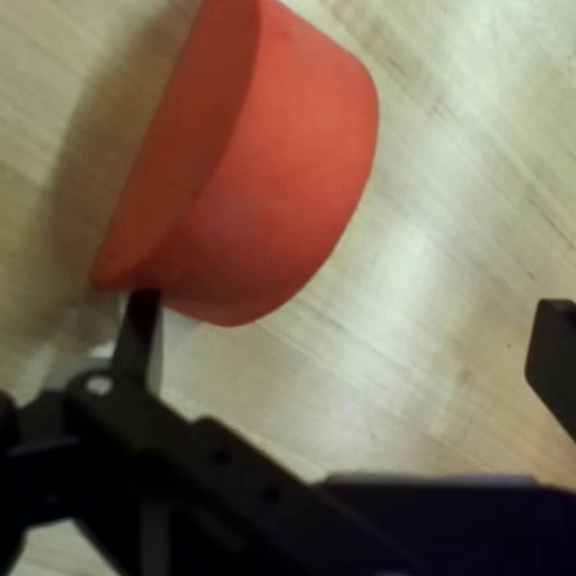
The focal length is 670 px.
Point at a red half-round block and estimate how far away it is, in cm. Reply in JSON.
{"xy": [251, 170], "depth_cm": 13.6}
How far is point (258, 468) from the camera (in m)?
0.09
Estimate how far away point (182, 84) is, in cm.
16.2
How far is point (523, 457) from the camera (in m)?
0.27
